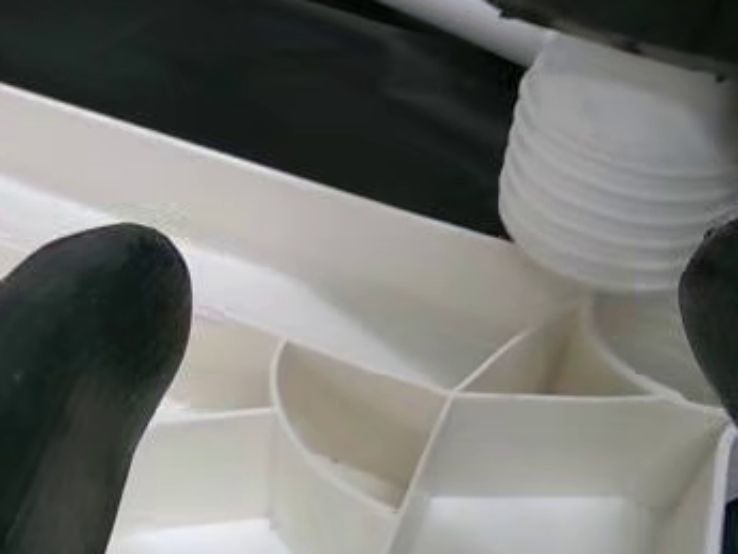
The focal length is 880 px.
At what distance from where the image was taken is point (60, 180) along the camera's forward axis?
22.6 centimetres

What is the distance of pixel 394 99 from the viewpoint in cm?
30.6

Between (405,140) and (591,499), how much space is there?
0.141 m

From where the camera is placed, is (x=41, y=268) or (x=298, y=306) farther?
(x=298, y=306)

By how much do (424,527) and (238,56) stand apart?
0.647ft

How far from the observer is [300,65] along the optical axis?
1.031ft

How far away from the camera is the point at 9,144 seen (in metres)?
0.226

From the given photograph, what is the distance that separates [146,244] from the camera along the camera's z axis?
0.092 m

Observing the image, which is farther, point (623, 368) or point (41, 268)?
point (623, 368)

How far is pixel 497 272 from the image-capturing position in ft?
0.636

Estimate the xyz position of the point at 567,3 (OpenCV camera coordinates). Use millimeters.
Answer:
(29, -39, 121)

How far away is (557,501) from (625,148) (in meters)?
0.081

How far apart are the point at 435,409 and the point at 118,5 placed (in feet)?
0.752

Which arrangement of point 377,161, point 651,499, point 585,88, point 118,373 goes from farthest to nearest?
point 377,161
point 651,499
point 585,88
point 118,373

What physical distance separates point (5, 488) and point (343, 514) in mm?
116

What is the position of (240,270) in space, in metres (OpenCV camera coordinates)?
(-0.032, -0.002, 0.219)

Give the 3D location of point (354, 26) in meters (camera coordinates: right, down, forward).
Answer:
(-0.006, -0.099, 0.337)

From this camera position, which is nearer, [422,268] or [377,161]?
[422,268]

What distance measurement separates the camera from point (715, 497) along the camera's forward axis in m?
0.171

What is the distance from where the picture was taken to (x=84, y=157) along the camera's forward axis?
0.220m

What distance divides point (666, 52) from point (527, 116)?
0.145 ft

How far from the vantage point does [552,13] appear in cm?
12.6

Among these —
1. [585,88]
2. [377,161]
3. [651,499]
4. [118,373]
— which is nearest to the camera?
[118,373]
